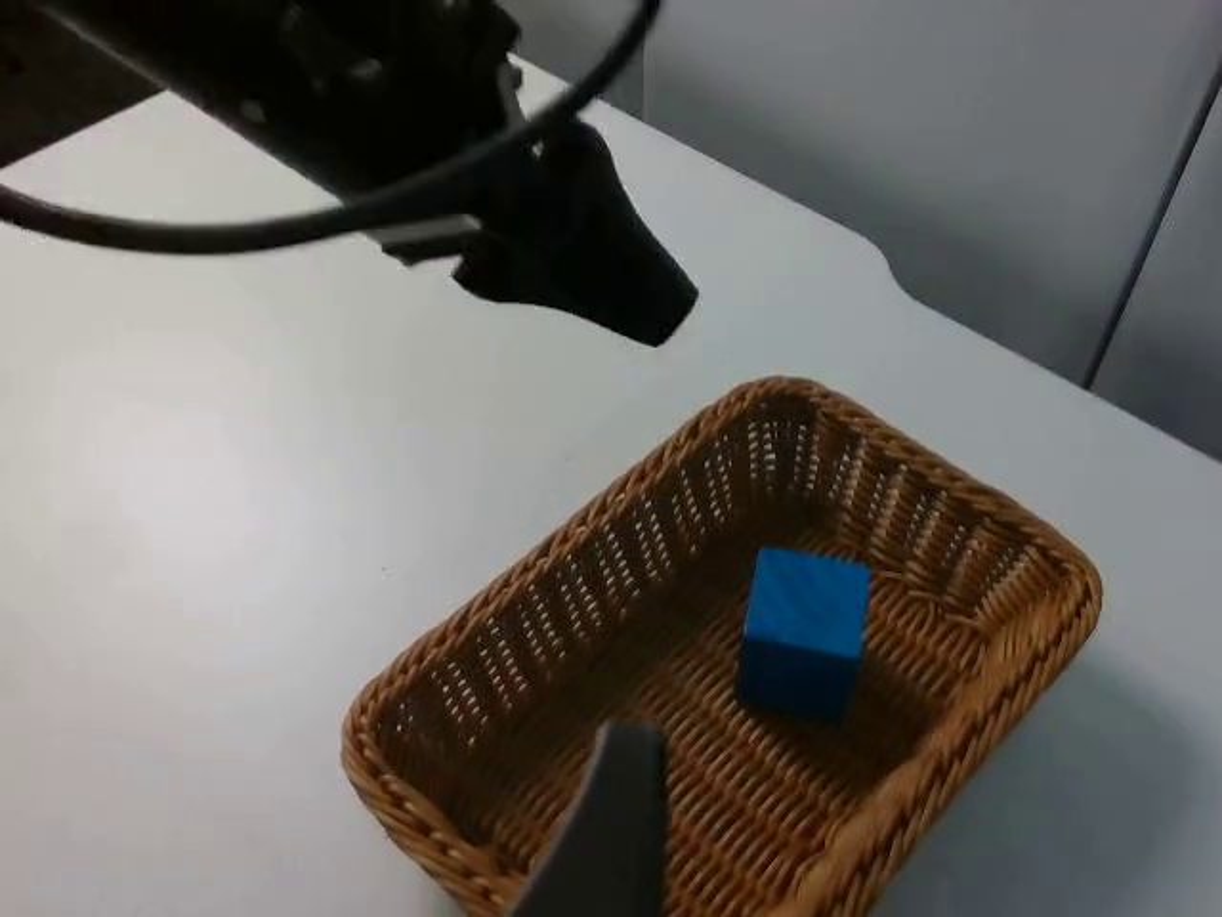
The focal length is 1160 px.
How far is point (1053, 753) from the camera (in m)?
0.525
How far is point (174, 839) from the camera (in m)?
0.490
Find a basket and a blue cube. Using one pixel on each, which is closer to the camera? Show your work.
Basket: pixel (613, 621), depth ≈ 54.7 cm
Blue cube: pixel (804, 635), depth ≈ 48.3 cm
Depths: 48.3 < 54.7
Closer: blue cube
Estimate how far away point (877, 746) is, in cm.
51.2
